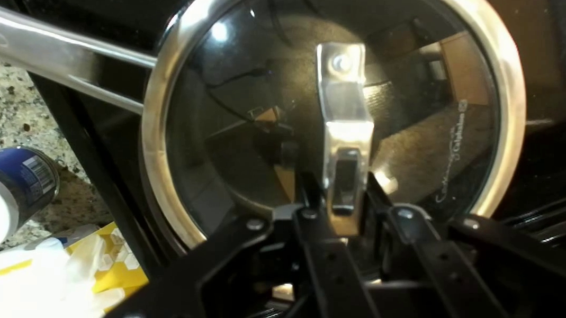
Q1. Where in the image can you see any lid?
A1. (271, 114)

